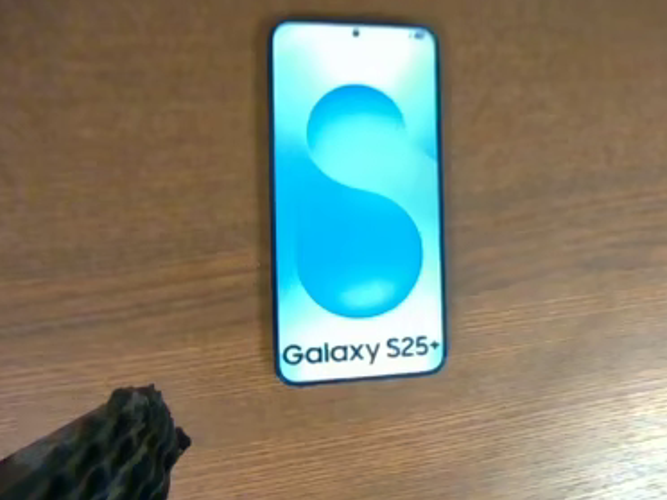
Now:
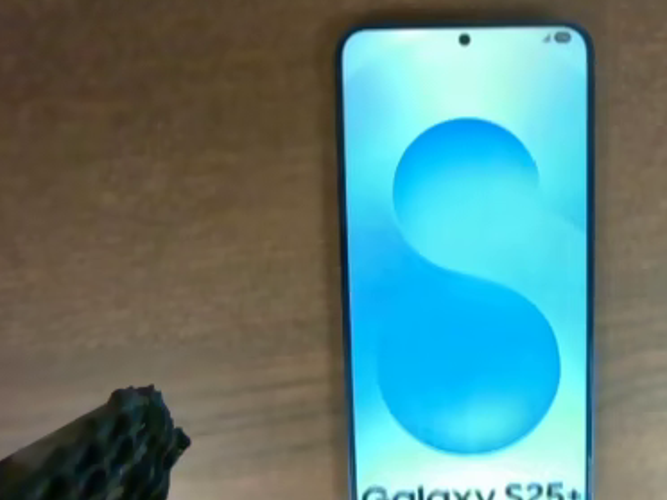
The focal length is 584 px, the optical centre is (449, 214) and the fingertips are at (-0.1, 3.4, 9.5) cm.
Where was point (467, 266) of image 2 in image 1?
[359, 183]
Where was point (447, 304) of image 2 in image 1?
[345, 211]
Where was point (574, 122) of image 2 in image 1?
[428, 90]
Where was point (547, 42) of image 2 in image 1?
[410, 38]
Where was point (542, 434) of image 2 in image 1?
[411, 302]
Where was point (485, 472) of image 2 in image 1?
[371, 330]
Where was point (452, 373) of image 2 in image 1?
[349, 260]
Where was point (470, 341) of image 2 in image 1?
[361, 237]
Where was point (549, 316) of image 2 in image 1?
[415, 219]
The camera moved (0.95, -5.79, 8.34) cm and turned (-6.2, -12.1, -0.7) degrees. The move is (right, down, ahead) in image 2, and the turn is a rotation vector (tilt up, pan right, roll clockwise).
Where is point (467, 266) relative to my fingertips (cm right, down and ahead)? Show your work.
In image 1: (359, 183)
Lens distortion: small
Corrected for the turn = (359, 183) rotated by (6.2, 12.1, 0.7) degrees = (484, 119)
Shift in y = 119 - 266 = -147 px
Pixels from centre = 119 - 214 = -95 px
Depth = (focal length * move down - pixels from centre * move ahead) / shift = (584 * (-5.79) - (-95) * 8.34) / (-147) = (-3381.36 - (-792.3)) / (-147) = -2589.06 / (-147) = 17.6 cm
Right of the camera = (x - centre x) * depth / focal length = (467 - 449) * 17.6 / 584 = 0.5 cm
Down from the camera = (y - centre y) * depth / focal length = (266 - 214) * 17.6 / 584 = 1.6 cm
From the fingertips = (right, down, depth) - fingertips = (0.5, 1.6, 17.6) - (-0.1, 3.4, 9.5) = (0.6, -1.8, 8.1) cm
Between the fingers? no
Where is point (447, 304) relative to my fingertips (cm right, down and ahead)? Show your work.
In image 1: (345, 211)
Lens distortion: small
Corrected for the turn = (345, 211) rotated by (6.2, 12.1, 0.7) degrees = (470, 147)
Shift in y = 147 - 304 = -157 px
Pixels from centre = 147 - 214 = -67 px
Depth = (focal length * move down - pixels from centre * move ahead) / shift = (584 * (-5.79) - (-67) * 8.34) / (-157) = (-3381.36 - (-558.78)) / (-157) = -2822.58 / (-157) = 18.0 cm
Right of the camera = (x - centre x) * depth / focal length = (447 - 449) * 18.0 / 584 = -0.1 cm
Down from the camera = (y - centre y) * depth / focal length = (304 - 214) * 18.0 / 584 = 2.8 cm
From the fingertips = (right, down, depth) - fingertips = (-0.1, 2.8, 18.0) - (-0.1, 3.4, 9.5) = (0.0, -0.6, 8.5) cm
Between the fingers? no
